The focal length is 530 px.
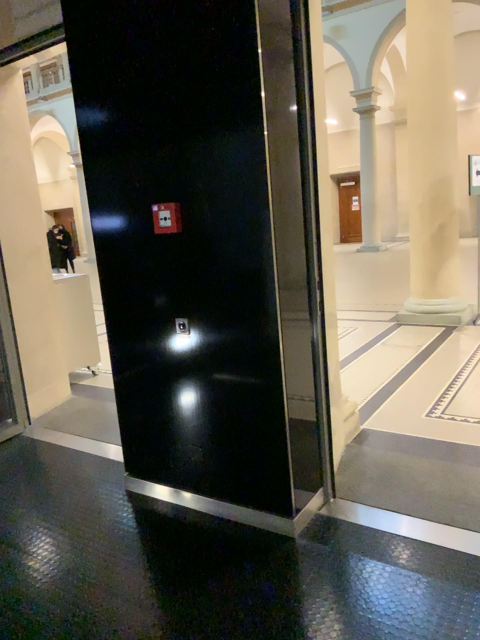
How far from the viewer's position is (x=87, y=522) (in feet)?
8.82

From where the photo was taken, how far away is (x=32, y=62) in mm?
3650

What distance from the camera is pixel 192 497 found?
272 cm

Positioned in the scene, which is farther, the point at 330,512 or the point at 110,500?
the point at 110,500

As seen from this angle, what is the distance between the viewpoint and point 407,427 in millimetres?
3404

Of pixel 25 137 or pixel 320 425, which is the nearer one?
pixel 320 425

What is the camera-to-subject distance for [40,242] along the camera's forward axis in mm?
4270

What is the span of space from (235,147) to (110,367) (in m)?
1.37

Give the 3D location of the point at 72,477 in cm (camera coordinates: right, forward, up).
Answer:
(-100, 320, -99)

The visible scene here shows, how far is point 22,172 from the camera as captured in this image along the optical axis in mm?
4113

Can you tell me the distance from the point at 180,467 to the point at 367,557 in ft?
3.30

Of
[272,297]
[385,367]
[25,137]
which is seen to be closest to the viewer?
[272,297]

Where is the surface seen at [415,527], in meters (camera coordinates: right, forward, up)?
(0.78, 2.35, -0.95)

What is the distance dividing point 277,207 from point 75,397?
3.02 metres

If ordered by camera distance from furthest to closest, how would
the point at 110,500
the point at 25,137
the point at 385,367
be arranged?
the point at 385,367, the point at 25,137, the point at 110,500

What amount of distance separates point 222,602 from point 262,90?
2035 mm

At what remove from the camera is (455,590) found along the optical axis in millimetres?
1973

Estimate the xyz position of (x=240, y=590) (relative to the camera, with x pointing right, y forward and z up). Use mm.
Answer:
(4, 2107, -1099)

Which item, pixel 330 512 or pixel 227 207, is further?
pixel 330 512

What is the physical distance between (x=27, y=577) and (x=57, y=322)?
2.54 m

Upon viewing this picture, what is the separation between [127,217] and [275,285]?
2.72ft

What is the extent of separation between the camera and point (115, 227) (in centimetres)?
260

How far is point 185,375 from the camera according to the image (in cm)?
257
